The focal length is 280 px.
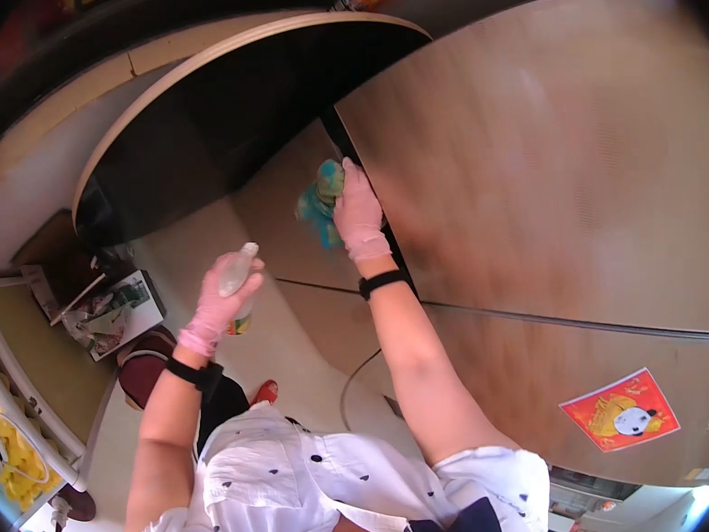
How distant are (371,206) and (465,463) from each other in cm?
38.4

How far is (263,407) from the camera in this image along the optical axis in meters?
0.48

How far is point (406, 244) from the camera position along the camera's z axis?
1.551 ft

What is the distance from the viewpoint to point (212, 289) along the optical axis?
35.7cm

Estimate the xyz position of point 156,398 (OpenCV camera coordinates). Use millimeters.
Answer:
(-267, 177, 279)

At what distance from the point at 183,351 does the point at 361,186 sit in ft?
1.20

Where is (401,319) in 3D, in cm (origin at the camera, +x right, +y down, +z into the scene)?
(6.6, 7.5, 38.7)

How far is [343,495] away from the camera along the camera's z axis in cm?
19.5

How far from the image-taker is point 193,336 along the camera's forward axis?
1.068 feet

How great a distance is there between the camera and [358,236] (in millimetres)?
436

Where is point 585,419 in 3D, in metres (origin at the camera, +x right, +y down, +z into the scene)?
(0.430, 0.279, 0.324)

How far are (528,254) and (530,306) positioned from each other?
0.268ft

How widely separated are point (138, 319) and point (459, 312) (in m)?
0.82

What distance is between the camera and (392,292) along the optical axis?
40.8 cm

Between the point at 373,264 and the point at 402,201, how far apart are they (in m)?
0.11

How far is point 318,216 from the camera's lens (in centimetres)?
52.1

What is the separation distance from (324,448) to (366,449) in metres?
0.05

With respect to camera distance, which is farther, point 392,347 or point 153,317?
point 153,317

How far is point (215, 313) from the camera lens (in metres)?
0.35
